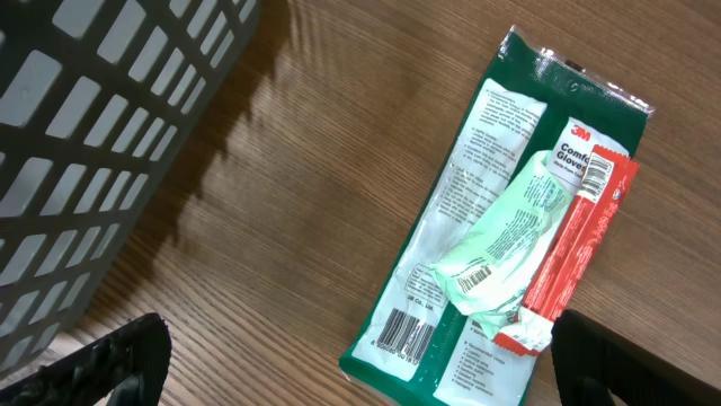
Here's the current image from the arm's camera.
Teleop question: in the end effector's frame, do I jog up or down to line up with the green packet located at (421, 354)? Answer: It's down in the gripper's frame.
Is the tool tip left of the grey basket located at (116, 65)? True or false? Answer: False.
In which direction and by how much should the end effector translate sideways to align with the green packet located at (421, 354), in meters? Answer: It comes to 0.044 m to the right.
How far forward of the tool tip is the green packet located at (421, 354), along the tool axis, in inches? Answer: Estimated 4.8 in.
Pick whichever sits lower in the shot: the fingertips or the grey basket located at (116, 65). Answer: In the shot, the fingertips appear lower than the grey basket located at (116, 65).
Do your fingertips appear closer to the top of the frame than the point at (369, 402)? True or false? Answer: True.
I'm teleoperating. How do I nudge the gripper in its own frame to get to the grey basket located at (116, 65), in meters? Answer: It's 0.114 m to the left, 0.056 m up and 0.108 m forward.
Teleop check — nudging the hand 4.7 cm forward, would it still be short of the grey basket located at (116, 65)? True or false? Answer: True.
